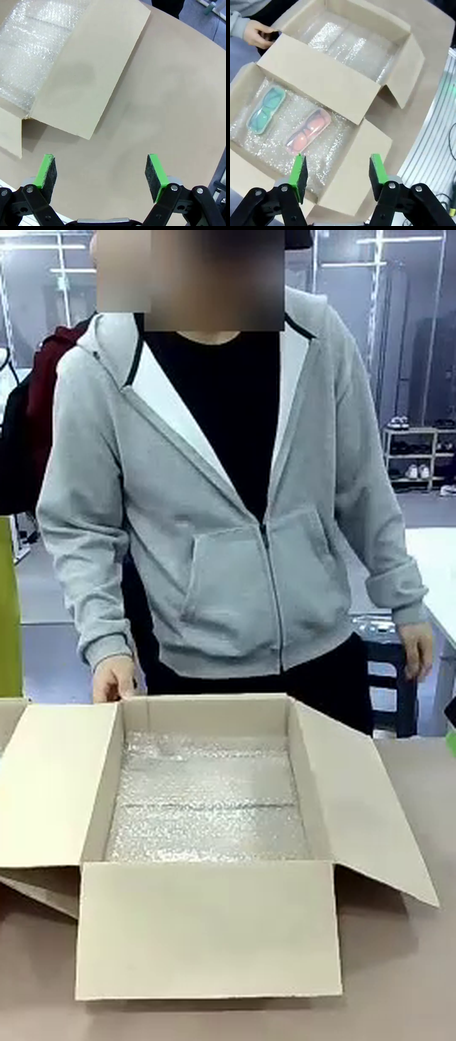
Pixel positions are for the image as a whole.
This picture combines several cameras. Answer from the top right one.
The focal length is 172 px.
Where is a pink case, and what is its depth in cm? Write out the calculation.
Pixel: (308, 129)
Edges: (290, 149), (326, 112)
Span in the image = sqrt((326 - 290)^2 + (149 - 112)^2) = 52 px
Real span ≈ 16.1 cm
Depth = focal length * real span / span in the image = 172 * 16.1 / 52 = 53.3 cm
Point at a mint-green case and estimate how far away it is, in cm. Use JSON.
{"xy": [266, 110], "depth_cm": 52.9}
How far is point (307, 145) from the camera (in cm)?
51.3
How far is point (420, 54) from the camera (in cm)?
50.3
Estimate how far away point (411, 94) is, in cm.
55.8
